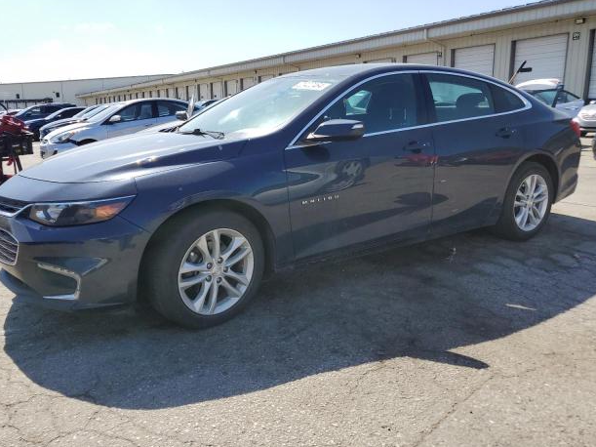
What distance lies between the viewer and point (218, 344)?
3.03m

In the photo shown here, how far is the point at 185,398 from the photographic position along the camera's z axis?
97.9 inches

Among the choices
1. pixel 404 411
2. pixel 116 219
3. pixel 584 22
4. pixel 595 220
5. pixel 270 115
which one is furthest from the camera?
pixel 584 22

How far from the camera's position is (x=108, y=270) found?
2.83m

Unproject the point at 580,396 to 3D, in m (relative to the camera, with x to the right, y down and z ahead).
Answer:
(1.37, 0.84, 2.47)

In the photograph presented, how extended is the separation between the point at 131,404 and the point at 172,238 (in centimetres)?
95

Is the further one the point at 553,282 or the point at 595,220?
the point at 595,220

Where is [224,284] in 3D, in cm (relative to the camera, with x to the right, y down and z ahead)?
(-47, 39, 325)

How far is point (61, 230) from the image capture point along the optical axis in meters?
2.80

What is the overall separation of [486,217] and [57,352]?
11.8 feet

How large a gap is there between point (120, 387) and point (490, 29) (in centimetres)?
1927

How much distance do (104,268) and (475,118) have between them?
3.25m

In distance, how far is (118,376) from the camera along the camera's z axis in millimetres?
2690

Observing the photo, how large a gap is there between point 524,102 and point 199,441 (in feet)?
13.9

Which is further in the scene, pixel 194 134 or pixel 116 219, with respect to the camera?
pixel 194 134

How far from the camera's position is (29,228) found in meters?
2.86

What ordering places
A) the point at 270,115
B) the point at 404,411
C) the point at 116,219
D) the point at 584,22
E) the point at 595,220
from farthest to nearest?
the point at 584,22 > the point at 595,220 > the point at 270,115 > the point at 116,219 > the point at 404,411

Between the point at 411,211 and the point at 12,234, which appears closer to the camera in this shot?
the point at 12,234

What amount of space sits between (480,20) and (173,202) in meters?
18.4

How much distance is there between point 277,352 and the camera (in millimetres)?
2923

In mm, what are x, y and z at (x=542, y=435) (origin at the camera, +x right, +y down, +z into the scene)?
(1052, 912, 2189)

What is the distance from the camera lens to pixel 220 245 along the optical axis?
323 cm

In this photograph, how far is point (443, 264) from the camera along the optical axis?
173 inches
